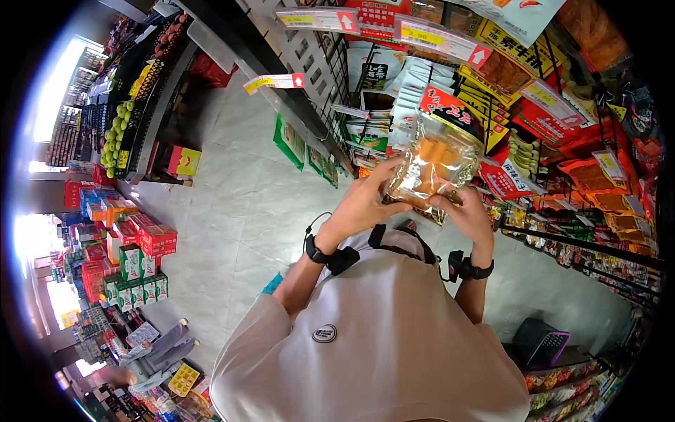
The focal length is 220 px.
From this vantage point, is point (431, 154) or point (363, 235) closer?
point (431, 154)

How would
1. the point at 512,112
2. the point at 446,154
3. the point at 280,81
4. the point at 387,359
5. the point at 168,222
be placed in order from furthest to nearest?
the point at 168,222, the point at 512,112, the point at 446,154, the point at 280,81, the point at 387,359

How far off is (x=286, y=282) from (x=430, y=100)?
0.433 metres

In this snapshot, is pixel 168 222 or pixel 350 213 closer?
pixel 350 213

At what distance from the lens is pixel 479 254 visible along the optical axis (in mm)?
346

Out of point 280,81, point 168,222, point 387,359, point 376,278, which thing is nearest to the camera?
point 387,359

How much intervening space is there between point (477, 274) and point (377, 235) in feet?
0.846

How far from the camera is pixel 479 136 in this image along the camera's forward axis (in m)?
0.305

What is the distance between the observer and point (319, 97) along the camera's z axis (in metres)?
0.511

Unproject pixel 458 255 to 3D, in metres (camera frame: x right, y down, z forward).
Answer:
(0.227, 0.088, 0.380)

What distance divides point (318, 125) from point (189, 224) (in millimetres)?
2129

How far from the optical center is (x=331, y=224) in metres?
0.381

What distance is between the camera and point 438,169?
329mm

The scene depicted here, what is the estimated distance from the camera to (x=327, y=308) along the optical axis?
31.2 centimetres

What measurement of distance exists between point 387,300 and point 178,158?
2203mm

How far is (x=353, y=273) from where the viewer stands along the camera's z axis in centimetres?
40.2

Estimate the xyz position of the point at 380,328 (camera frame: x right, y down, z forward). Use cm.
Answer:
(4.5, 14.8, 24.2)

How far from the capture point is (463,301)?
38.1cm

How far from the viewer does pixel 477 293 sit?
0.363 meters

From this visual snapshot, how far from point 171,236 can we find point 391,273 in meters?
2.545

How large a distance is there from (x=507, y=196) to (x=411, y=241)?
1.363 feet

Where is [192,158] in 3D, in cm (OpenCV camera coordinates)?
(-158.5, -54.1, 179.5)

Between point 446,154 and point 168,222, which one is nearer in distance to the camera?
point 446,154
